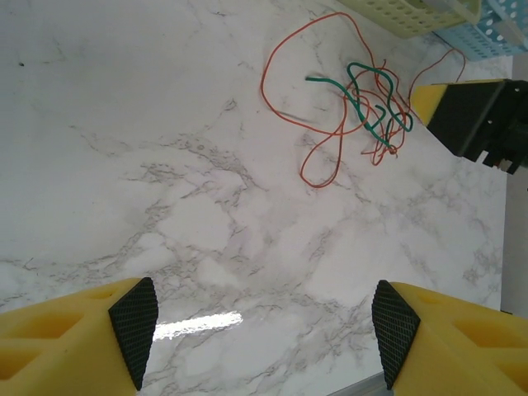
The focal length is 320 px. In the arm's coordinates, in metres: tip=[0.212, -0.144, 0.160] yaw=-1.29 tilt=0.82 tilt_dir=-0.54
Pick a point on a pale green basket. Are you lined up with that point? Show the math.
Pale green basket: at (409, 18)
Where the gripper would land if lowered straight down: (129, 241)
Gap right in the image ≈ 0.276 m
Gap up in the image ≈ 0.229 m
Image right, in the arm's axes = (cos(yaw), sin(yaw)) = (cos(-1.29), sin(-1.29)) = (0.277, -0.961)
Image up, in the arm's axes = (-sin(yaw), cos(yaw)) = (0.961, 0.277)
Move = gap right · image right + gap up · image up = 0.276 · (0.277, -0.961) + 0.229 · (0.961, 0.277) = (0.297, -0.202) m
Target = tip + move = (0.212, -0.144) + (0.297, -0.202) = (0.509, -0.346) m
Length of the move = √(0.297² + (-0.202)²) = 0.359 m
Lined up (within 0.02 m)? 0.359 ≥ 0.02, so no
